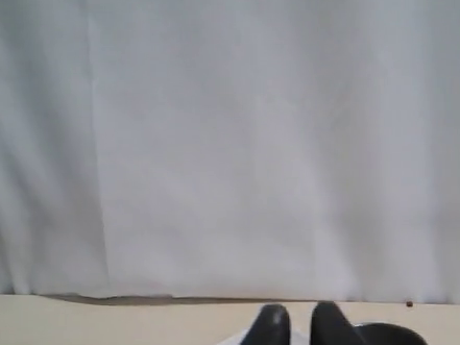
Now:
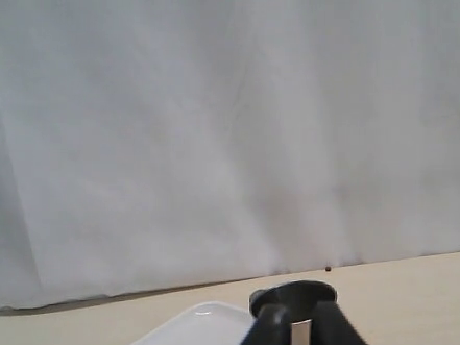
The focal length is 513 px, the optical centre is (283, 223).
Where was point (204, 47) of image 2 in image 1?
[308, 48]
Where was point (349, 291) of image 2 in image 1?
[434, 336]
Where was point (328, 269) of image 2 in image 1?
[409, 304]
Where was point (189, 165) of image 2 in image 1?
[273, 172]
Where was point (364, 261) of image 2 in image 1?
[452, 301]
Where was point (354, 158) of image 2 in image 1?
[458, 187]
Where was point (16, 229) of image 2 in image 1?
[91, 217]
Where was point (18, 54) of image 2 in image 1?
[115, 39]
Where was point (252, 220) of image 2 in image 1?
[333, 239]
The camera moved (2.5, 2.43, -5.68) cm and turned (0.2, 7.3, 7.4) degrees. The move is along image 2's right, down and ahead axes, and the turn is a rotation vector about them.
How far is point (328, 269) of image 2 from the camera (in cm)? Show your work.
In image 1: (409, 304)
Lens distortion: small
With the camera's turn undone = (409, 304) rotated by (-0.2, -7.3, -7.4) degrees = (351, 292)
Parallax in x = 351 - 328 = 23 px
Pixels from centre = 351 - 283 = 68 px
Depth = (focal length · move right - pixels from centre · move ahead) / parallax = (513 · 2.5 - 68 · (-5.68)) / 23 = (1282.5 - (-386.24)) / 23 = 1668.74 / 23 = 72.6 cm
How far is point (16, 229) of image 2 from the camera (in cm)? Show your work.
In image 1: (91, 217)
Lens distortion: small
With the camera's turn undone = (91, 217) rotated by (-0.2, -7.3, -7.4) degrees = (13, 249)
Parallax in y = 249 - 229 = 20 px
Pixels from centre = 249 - 223 = 26 px
Depth = (focal length · move down - pixels from centre · move ahead) / parallax = (513 · 2.43 - 26 · (-5.68)) / 20 = (1246.59 - (-147.68)) / 20 = 1394.27 / 20 = 69.7 cm
